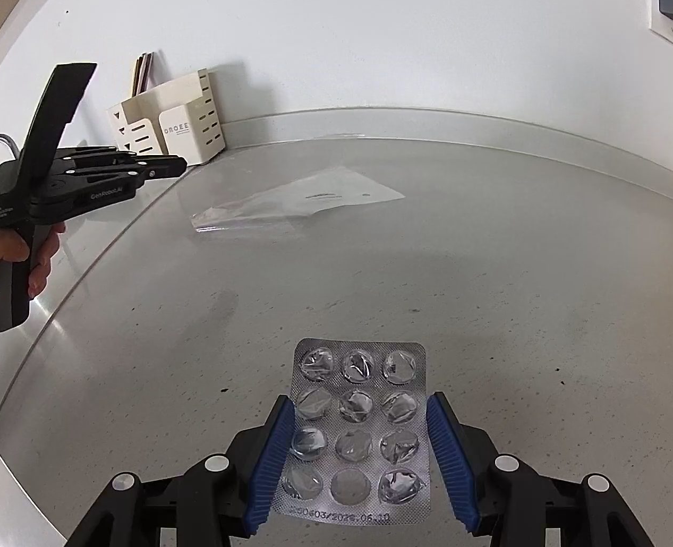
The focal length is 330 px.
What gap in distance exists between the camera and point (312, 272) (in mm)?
250

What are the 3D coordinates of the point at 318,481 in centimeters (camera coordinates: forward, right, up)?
(9.8, -0.7, -7.3)

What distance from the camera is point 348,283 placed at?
0.776 ft

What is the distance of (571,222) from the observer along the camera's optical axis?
0.285 metres

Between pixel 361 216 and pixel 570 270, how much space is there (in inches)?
7.76

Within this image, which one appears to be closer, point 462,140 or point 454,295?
point 454,295

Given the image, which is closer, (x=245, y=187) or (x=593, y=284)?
(x=593, y=284)

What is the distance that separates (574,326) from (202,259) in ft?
1.030

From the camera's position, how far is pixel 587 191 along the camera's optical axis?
34.6 centimetres

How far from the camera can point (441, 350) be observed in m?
0.183

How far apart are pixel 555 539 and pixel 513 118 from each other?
497 millimetres

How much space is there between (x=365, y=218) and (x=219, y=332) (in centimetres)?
16.9

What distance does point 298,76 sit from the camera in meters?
0.447

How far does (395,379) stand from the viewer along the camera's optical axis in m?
0.126

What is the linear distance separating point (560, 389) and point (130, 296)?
0.351 meters

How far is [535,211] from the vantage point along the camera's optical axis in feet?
0.984

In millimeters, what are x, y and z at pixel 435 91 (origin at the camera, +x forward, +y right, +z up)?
(408, 137, 272)

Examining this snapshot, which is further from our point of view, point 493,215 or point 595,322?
point 493,215

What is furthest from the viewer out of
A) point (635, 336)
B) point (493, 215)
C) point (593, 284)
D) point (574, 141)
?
point (574, 141)

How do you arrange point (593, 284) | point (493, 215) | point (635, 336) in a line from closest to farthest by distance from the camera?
1. point (635, 336)
2. point (593, 284)
3. point (493, 215)

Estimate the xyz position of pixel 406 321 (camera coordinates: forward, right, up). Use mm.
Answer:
(203, 45, -30)

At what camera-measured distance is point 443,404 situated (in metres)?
0.101

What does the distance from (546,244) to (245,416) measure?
0.283 metres
